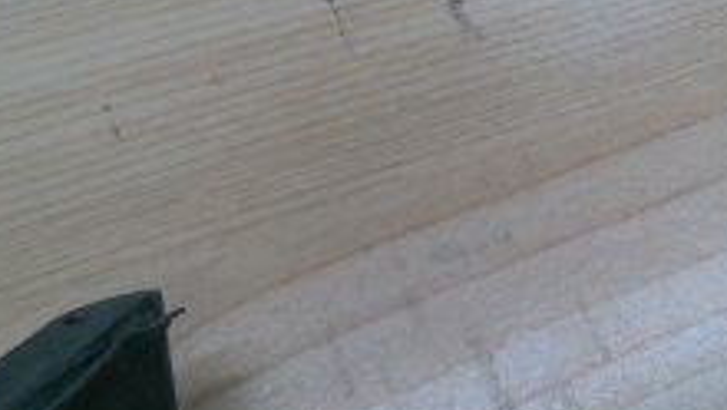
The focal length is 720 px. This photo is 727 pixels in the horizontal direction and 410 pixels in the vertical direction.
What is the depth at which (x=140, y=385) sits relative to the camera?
7.8 centimetres

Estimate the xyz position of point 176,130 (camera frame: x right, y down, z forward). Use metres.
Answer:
(-0.031, -0.012, 0.127)

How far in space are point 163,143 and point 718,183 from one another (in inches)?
3.62

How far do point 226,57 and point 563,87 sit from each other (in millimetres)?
60

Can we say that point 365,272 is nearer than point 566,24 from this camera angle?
Yes

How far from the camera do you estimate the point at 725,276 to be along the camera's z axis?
0.338ft

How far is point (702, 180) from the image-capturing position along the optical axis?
112 mm

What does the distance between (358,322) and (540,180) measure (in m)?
0.04

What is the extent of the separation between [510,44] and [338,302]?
58 millimetres

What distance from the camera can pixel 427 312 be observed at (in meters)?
0.10

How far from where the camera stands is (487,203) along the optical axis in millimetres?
114

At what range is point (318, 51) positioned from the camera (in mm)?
133

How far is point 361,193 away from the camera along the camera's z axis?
11.7 cm

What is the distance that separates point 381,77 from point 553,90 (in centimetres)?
3.0

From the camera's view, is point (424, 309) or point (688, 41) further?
point (688, 41)

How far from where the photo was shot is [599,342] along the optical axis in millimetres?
100

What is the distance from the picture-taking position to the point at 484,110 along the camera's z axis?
0.12 metres

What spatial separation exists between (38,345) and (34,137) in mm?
66

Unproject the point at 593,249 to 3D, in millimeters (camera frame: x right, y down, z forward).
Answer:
(36, 7, 108)

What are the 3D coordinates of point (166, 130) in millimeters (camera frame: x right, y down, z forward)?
(-33, -12, 128)

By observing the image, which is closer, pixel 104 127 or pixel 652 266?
pixel 652 266
